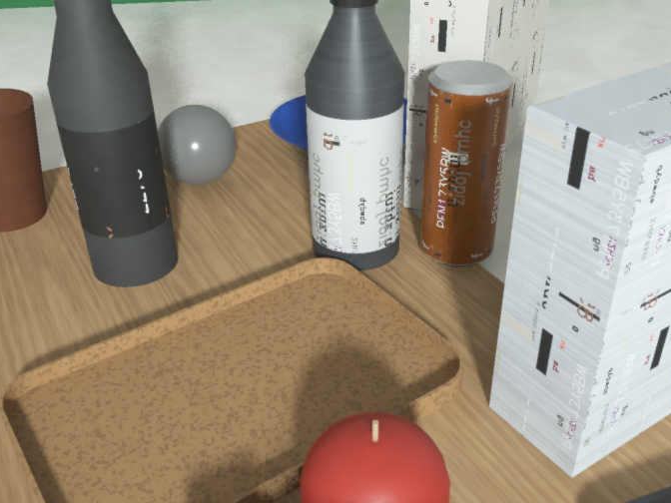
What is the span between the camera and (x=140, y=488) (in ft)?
1.205

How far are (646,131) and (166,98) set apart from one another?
0.608 m

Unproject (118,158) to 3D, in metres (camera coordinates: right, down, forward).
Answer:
(-0.134, -0.058, 0.462)

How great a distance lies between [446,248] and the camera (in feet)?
1.687

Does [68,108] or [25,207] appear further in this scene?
[25,207]

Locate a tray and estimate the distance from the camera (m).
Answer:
(226,391), 0.422 m

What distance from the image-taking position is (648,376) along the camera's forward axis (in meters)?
0.364

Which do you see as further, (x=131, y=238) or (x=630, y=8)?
(x=630, y=8)

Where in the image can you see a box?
(624, 252)

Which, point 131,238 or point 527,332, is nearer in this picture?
point 527,332

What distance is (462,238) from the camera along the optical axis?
0.507m

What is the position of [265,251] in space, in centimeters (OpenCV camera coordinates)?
(-5.1, 0.0, 54.7)

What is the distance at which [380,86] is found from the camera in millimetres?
454

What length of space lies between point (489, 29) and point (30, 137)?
34.0 centimetres

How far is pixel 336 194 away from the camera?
1.617 feet

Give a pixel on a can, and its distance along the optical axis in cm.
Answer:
(463,160), 47.5 cm

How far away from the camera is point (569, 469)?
1.207 ft

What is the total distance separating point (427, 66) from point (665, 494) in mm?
316

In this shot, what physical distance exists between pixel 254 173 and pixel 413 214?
152mm

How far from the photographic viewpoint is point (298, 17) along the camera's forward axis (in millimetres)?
1046
